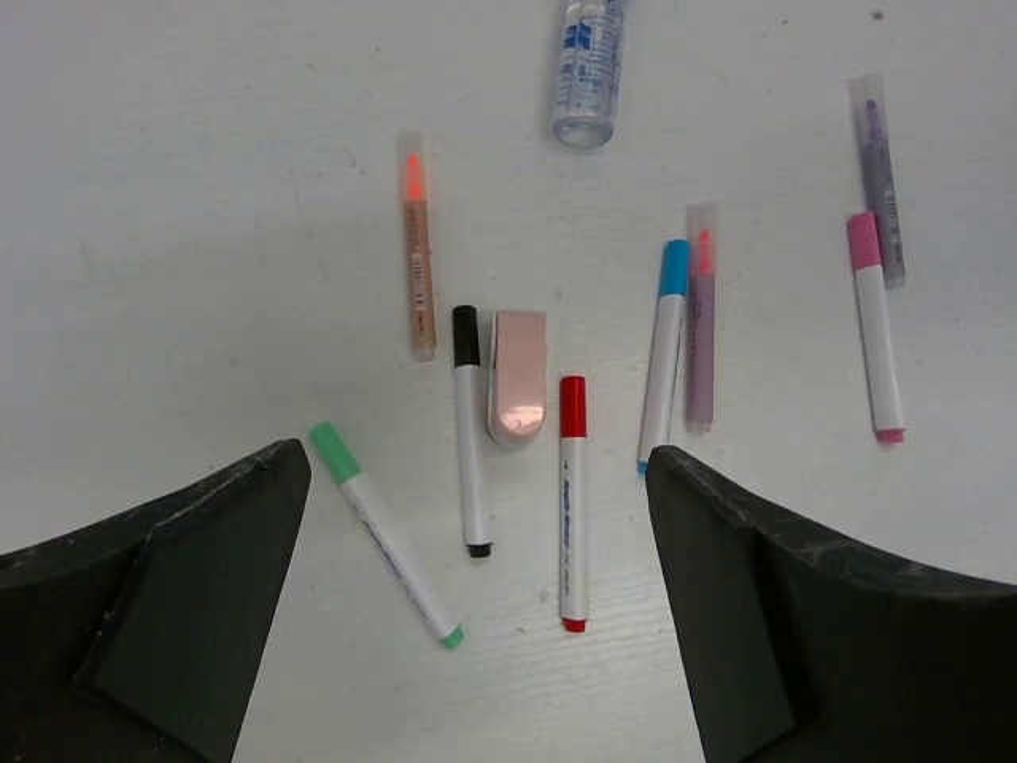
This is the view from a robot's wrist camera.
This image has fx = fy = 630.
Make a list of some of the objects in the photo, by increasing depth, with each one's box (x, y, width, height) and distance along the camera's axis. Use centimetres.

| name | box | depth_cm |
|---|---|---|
| pink highlighter | [488, 310, 59, 137] | 27.8 |
| green marker | [310, 423, 154, 227] | 29.9 |
| red marker | [559, 377, 31, 256] | 30.1 |
| black marker | [453, 305, 40, 253] | 30.8 |
| clear plastic bottle | [551, 0, 80, 149] | 31.1 |
| orange highlighter | [400, 134, 37, 228] | 31.8 |
| blue marker | [637, 240, 54, 234] | 32.2 |
| pink marker | [849, 211, 57, 232] | 32.8 |
| purple highlighter | [686, 202, 32, 230] | 33.0 |

